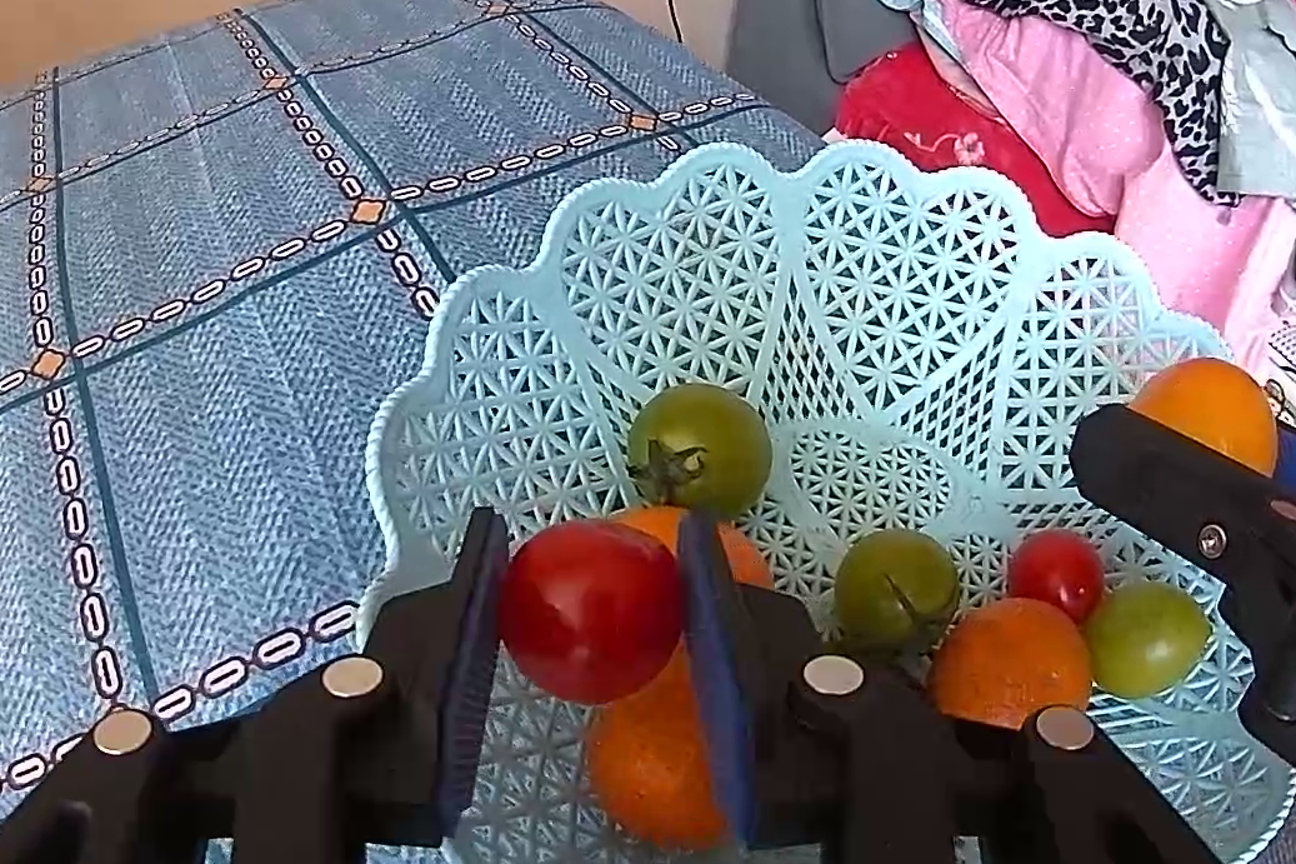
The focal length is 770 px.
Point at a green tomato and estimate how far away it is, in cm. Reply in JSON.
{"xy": [702, 449], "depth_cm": 16.6}
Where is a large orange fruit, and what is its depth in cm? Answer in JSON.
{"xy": [1015, 658], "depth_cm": 12.9}
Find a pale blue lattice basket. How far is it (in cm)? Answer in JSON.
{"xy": [917, 348], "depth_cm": 20.9}
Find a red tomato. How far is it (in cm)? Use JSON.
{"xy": [591, 607], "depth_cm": 10.3}
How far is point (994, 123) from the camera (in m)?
1.114
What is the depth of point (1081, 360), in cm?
18.6
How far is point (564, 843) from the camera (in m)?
0.107
